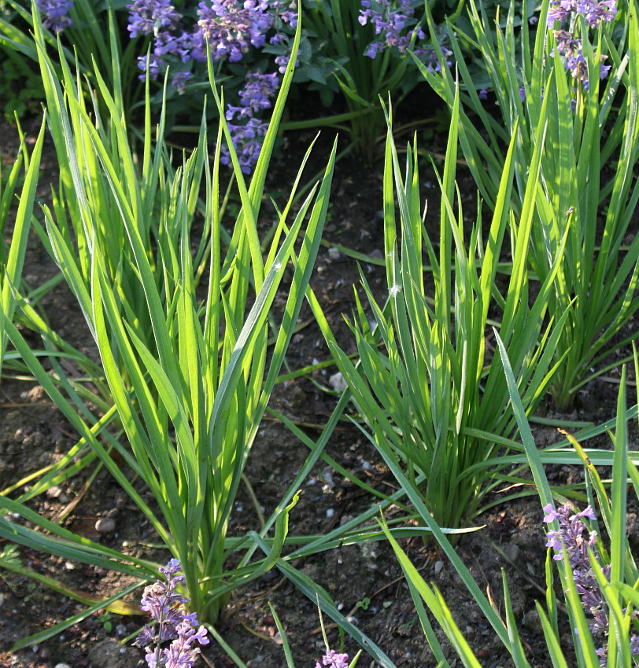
- 3D dist the spot at (348, 497) to the spot at (356, 427): 0.1 m
- estimated depth of the clump of green leaves at (445, 338): 1.1 m
- the spot at (12, 460) camera depth: 1.3 m
- sensor-to-spot at (348, 497) distance: 1.2 m
- distance from camera to the spot at (356, 427): 1.3 m
- depth to the spot at (538, 552): 1.2 m
- the clump of green leaves at (445, 338) ↔ the spot at (12, 460) distance: 0.5 m
